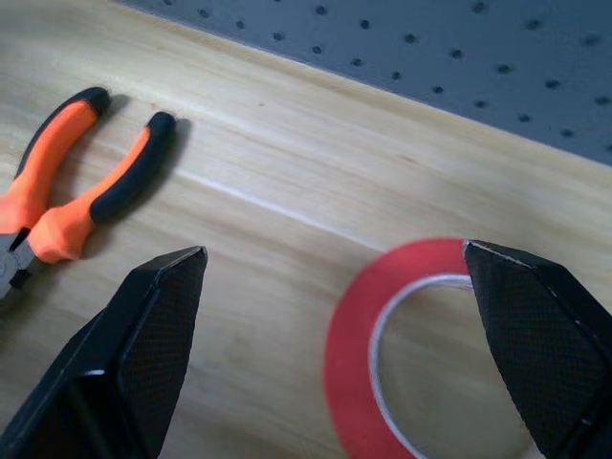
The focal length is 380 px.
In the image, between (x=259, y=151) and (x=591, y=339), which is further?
(x=259, y=151)

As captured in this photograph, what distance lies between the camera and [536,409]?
2.77 inches

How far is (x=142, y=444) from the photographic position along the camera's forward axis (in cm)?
6.3

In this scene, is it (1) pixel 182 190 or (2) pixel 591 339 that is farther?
(1) pixel 182 190

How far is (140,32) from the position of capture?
0.229 m

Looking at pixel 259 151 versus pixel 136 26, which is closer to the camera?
pixel 259 151

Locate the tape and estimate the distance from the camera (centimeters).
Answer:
[382,355], 15.5 centimeters

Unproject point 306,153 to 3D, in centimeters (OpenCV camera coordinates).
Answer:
(0.3, -3.9, 19.7)

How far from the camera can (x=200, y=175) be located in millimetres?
188

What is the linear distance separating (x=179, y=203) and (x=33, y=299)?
0.237 ft

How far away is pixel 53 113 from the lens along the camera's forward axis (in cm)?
18.6

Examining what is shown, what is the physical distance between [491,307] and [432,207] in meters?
0.107

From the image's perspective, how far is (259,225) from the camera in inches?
7.03

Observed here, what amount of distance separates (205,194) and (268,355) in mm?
81

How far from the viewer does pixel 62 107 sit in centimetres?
18.7

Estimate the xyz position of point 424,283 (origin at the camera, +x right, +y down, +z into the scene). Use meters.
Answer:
(0.055, 0.025, 0.169)

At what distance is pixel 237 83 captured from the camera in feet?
0.704

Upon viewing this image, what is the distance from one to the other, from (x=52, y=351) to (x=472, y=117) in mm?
246
